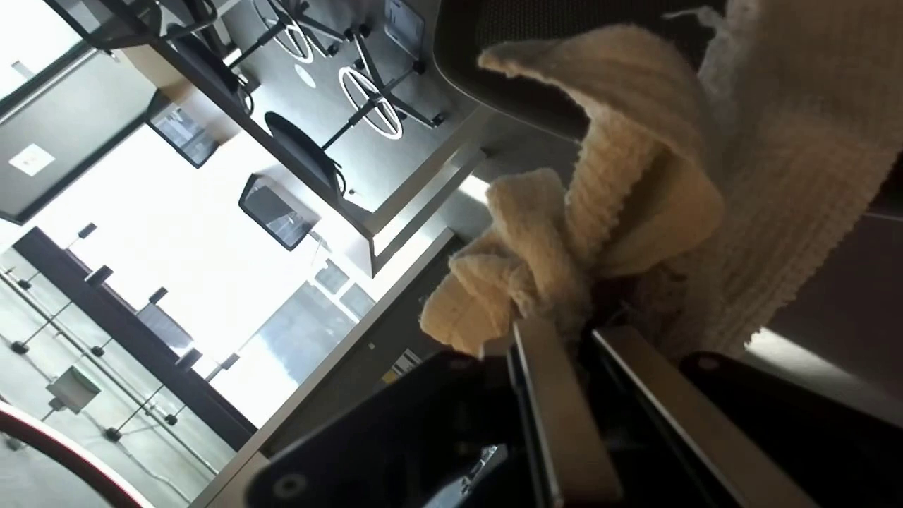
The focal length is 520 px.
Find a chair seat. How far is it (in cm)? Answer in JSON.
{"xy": [314, 154], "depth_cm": 249.6}
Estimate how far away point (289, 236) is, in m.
2.83
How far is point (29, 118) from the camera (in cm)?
335.3
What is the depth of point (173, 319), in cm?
487.2
